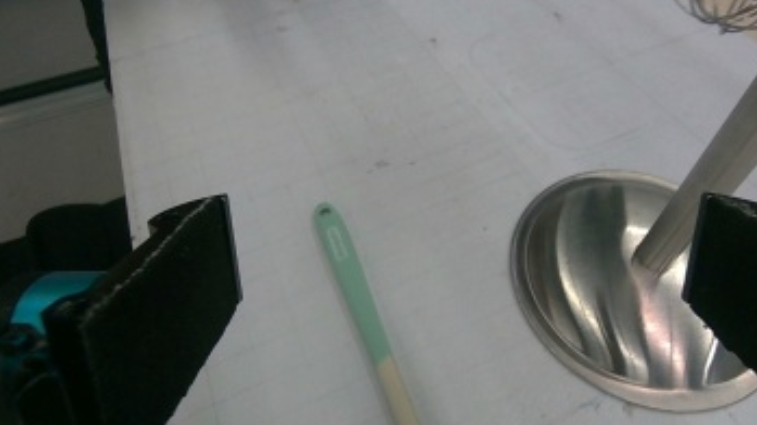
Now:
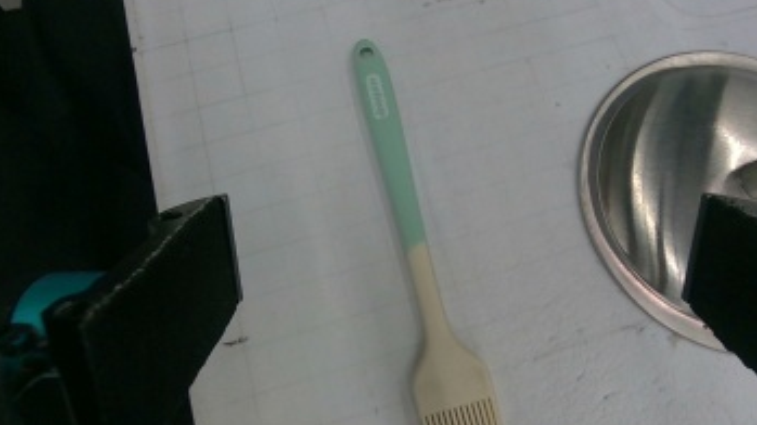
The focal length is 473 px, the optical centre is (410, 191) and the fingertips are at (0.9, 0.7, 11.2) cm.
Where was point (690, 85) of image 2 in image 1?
[592, 196]
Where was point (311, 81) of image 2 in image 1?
[281, 240]
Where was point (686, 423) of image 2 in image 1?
out of view
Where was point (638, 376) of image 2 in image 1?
out of view
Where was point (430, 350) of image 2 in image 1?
out of view
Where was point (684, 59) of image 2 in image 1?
[576, 179]
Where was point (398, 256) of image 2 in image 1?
[369, 374]
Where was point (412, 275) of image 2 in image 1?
[383, 388]
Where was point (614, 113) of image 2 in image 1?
[530, 227]
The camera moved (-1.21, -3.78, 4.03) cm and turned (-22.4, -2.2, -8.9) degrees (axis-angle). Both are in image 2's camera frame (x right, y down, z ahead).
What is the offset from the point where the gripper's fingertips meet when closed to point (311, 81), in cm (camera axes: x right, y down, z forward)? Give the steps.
In image 1: (281, 240)
Lens distortion: small
Corrected for the turn = (281, 240) rotated by (22.4, 2.2, 8.9) degrees = (304, 32)
Parallax in y = 32 − 81 = -49 px
Pixels from centre = 32 − 191 = -159 px
Depth = (focal length × move down − pixels from centre × move ahead) ÷ parallax = (473 × (-3.78) − (-159) × 4.03) ÷ (-49) = (-1787.94 − (-640.77)) ÷ (-49) = -1147.17 ÷ (-49) = 23.4 cm
Right of the camera = (x − centre x) × depth ÷ focal length = (311 − 410) × 23.4 ÷ 473 = -4.9 cm
Down from the camera = (y − centre y) × depth ÷ focal length = (81 − 191) × 23.4 ÷ 473 = -5.4 cm
Offset = (right, down, depth) − fingertips = (-4.9, -5.4, 23.4) − (0.9, 0.7, 11.2) = (-5.8, -6.1, 12.2) cm
Would the fingertips close on that exact spot? no
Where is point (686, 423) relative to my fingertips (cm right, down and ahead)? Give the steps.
In image 1: out of view, so can't triangulate
Depth by eye ≈ 19.7 cm
Right of the camera ≈ 11.6 cm
Down from the camera ≈ 9.8 cm
Offset = (right, down, depth) − fingertips = (11.6, 9.8, 19.7) − (0.9, 0.7, 11.2) = (10.7, 9.1, 8.5) cm
Would the fingertips close on that exact spot? no
